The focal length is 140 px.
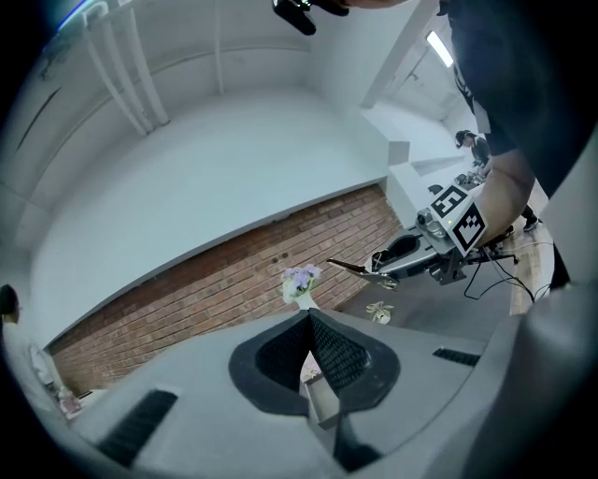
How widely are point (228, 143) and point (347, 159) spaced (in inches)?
36.74

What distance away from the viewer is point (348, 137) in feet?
3.724

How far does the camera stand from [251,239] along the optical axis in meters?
0.861

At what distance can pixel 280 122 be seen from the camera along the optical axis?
3.350 ft

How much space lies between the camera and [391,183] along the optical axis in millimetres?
1092

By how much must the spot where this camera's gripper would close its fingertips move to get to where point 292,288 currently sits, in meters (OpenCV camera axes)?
(-0.045, 0.160, 0.474)

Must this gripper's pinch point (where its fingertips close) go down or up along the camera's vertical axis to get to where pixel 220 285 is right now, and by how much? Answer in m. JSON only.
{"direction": "down", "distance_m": 0.228}

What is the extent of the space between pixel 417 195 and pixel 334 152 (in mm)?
820

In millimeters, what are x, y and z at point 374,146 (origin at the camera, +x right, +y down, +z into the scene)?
(640, -816, 1035)

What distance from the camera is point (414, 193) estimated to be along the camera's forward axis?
101.9cm

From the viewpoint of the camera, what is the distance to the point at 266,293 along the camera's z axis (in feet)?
2.615

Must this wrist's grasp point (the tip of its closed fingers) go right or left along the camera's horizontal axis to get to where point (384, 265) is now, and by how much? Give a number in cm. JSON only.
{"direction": "right", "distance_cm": 13.1}

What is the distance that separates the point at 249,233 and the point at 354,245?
2.416ft

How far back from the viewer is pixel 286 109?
109.1cm

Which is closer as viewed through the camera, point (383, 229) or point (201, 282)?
point (201, 282)

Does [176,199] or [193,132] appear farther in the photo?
[193,132]

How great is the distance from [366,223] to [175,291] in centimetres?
144.1

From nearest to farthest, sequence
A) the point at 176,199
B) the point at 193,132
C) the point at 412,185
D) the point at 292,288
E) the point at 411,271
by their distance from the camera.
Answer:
the point at 411,271 < the point at 292,288 < the point at 176,199 < the point at 193,132 < the point at 412,185

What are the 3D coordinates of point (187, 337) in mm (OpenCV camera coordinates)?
(-704, 608, 622)

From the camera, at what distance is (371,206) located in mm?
1125

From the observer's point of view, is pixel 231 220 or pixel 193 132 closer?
pixel 231 220

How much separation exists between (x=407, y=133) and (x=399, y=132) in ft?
3.158

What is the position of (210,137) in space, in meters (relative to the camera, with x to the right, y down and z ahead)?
(-0.716, -0.803, 0.857)

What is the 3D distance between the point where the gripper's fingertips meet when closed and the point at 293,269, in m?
0.563

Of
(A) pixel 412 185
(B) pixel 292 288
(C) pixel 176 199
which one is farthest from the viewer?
(A) pixel 412 185

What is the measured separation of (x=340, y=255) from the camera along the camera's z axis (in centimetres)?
94.9

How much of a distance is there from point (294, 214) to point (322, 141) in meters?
0.689
